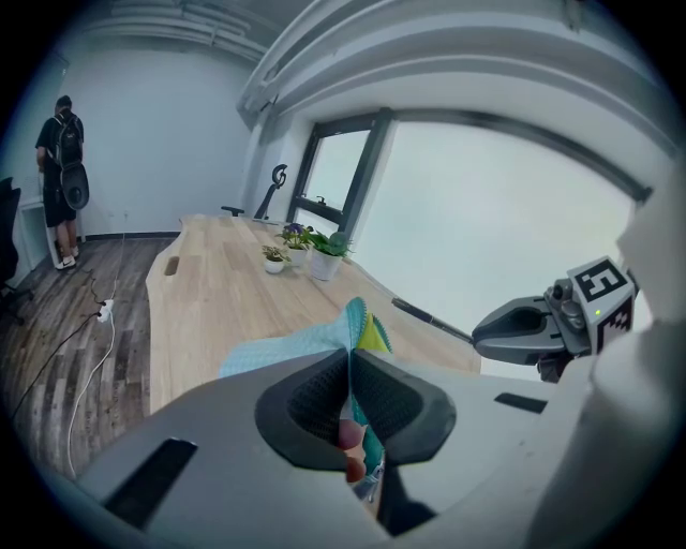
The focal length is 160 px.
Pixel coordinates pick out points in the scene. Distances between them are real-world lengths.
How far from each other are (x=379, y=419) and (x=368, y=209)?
122.3 cm

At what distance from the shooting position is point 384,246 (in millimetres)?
1093

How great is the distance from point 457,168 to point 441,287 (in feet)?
2.284

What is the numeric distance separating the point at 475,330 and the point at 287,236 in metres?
0.542

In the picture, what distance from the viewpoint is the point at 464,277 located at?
0.760 metres

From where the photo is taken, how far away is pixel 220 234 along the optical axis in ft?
1.969

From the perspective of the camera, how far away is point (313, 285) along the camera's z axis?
486 mm

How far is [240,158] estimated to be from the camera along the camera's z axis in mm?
1775

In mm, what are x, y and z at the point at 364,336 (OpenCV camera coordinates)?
(15, 51, 124)

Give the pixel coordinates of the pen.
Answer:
(428,316)

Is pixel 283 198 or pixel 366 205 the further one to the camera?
pixel 283 198

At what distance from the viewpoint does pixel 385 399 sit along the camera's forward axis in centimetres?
7.0

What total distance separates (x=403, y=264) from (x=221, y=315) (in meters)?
0.975

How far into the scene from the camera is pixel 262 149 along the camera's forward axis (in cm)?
167.3

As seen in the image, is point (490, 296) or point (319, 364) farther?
point (490, 296)

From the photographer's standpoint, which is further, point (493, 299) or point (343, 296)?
point (493, 299)

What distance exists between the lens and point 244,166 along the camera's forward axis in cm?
164.0

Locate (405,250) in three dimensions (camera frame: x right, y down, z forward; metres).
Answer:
(0.381, -0.144, 0.990)
